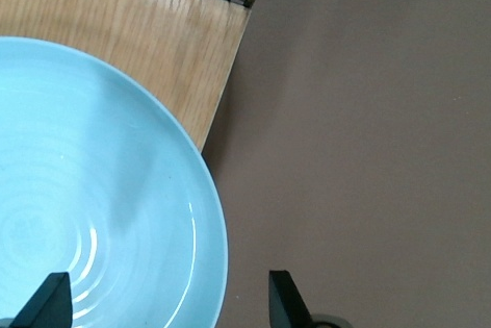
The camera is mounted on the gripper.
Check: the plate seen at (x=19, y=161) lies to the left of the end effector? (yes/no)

yes

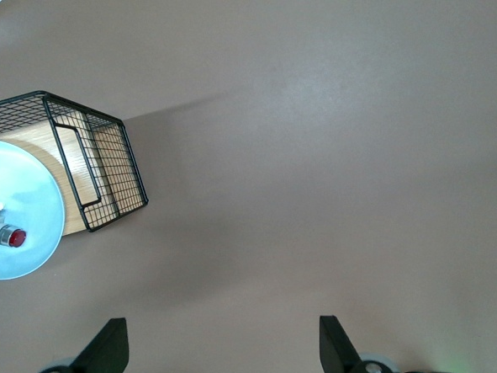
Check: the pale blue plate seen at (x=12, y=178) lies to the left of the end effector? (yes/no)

yes

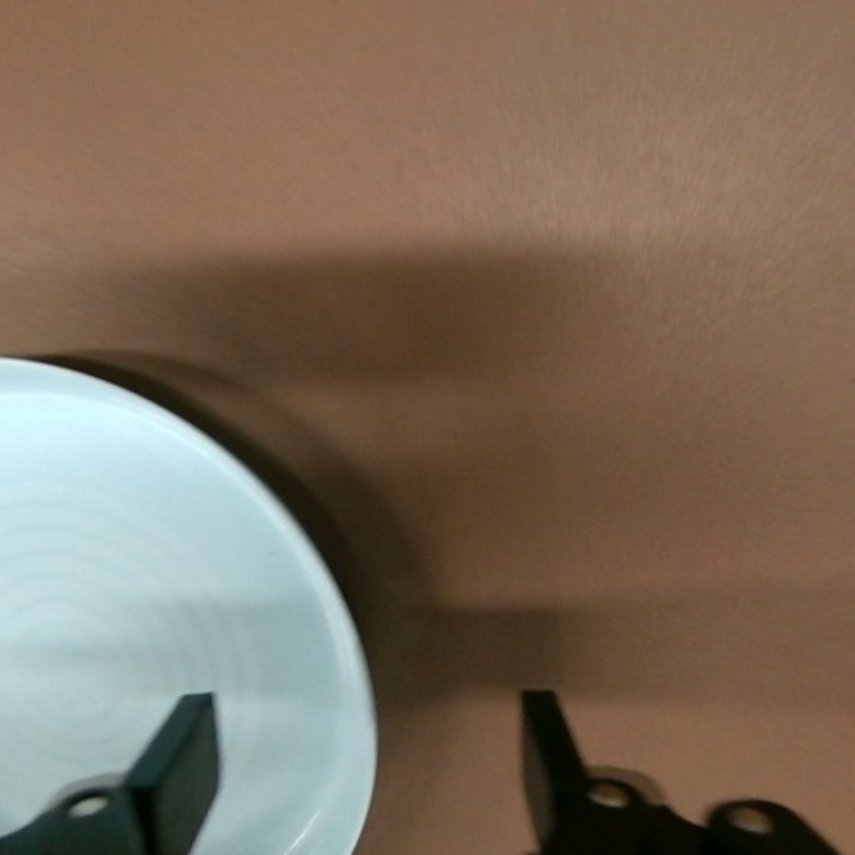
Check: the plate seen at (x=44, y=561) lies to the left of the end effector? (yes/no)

yes

